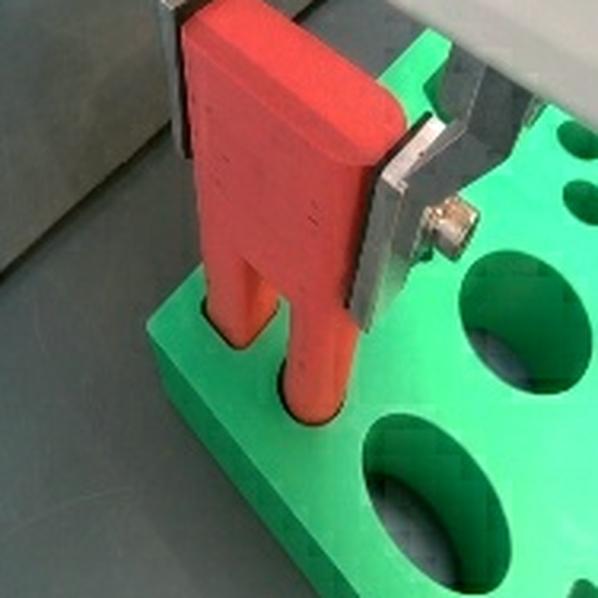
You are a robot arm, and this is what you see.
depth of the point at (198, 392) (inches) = 7
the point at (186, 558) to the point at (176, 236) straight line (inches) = 5
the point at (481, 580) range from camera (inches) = 8
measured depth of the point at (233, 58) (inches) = 5
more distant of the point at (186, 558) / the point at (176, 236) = point at (176, 236)
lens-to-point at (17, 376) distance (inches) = 9
